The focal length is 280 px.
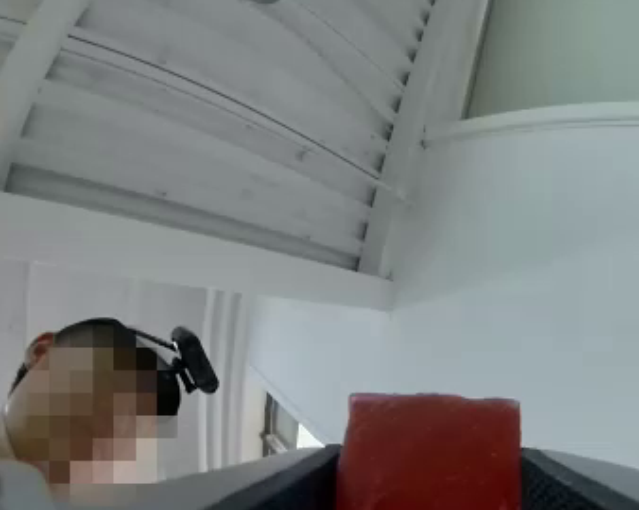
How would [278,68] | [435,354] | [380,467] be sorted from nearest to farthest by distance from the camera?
[380,467], [435,354], [278,68]

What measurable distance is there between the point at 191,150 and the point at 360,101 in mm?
1065

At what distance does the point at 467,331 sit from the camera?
1.22 metres

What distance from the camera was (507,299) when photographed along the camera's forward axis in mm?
1089

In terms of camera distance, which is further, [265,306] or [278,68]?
[265,306]

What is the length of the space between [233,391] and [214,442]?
769 millimetres

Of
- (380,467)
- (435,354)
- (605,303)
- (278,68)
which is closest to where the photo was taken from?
(380,467)

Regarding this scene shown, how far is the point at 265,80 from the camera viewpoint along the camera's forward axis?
1527mm

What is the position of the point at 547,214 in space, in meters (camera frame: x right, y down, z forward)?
(0.991, -0.234, 1.023)

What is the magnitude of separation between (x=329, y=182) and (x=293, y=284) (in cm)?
71.1

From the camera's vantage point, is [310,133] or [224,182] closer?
[224,182]

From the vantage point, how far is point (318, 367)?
7.293 ft

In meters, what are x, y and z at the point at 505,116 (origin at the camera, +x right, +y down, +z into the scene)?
(0.949, -0.832, 1.322)

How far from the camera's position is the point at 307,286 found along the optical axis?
56.18 inches

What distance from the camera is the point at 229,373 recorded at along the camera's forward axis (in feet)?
11.55

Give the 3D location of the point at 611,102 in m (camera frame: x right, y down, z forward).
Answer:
(1.233, -0.819, 0.827)

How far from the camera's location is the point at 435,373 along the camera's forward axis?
1315 mm

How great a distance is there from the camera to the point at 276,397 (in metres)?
2.76

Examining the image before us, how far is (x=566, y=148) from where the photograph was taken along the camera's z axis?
1.01m

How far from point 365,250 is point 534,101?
1.45 meters

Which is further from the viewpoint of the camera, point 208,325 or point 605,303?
point 208,325

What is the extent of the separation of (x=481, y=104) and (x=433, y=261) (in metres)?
1.23

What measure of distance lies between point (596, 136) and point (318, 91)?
4.938ft
